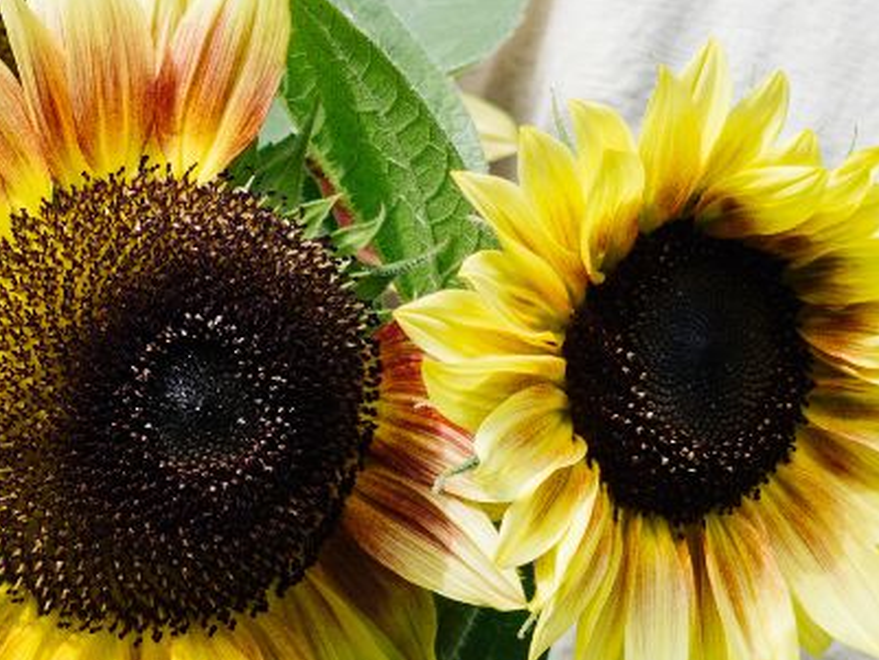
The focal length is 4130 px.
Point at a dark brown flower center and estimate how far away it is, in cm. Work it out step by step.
Pixel: (152, 402)
Opposite edges: (77, 626), (222, 183)
Size in the image = √((222 − 77)² + (626 − 183)²) = 466 px
Real size ≈ 8.8 cm
Depth = focal length × real size ÷ size in the image = 4130 × 8.8 ÷ 466 = 78.0 cm
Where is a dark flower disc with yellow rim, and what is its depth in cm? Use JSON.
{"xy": [97, 389], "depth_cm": 77.8}
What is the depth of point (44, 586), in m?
0.780
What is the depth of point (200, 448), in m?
0.775
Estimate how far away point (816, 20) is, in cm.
97.8
